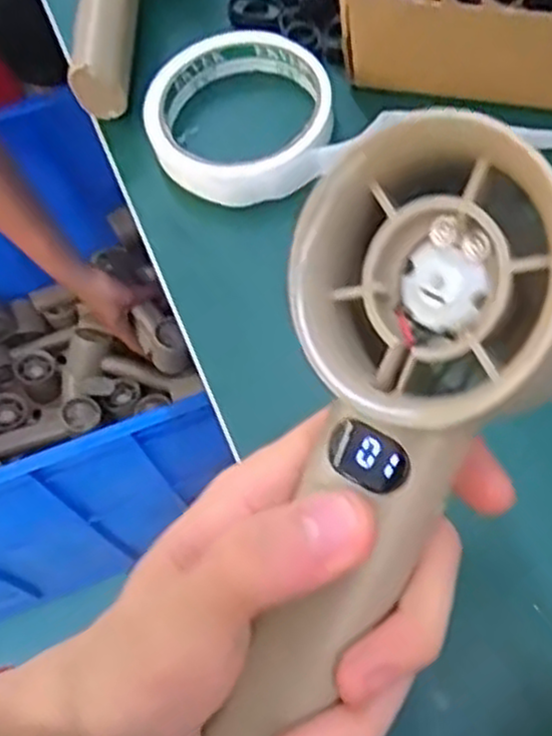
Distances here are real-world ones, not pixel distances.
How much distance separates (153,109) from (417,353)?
0.297m

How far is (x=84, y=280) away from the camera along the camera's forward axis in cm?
105.6

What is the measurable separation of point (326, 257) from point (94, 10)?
1.036 ft

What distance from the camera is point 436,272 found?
0.515 feet

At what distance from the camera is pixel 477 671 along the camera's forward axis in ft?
0.843

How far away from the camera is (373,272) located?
0.529 ft

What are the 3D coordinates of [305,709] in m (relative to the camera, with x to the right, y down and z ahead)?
(0.007, 0.084, 0.173)

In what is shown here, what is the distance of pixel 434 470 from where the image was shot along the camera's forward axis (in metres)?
0.166

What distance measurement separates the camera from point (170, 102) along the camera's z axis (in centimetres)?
42.8

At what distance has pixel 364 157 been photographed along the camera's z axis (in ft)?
0.527

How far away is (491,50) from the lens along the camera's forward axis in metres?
0.379

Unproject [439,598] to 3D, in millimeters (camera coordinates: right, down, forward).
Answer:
(40, 56, 173)

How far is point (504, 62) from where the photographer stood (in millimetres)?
381

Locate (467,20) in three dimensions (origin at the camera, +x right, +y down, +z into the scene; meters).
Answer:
(0.090, -0.153, 0.371)
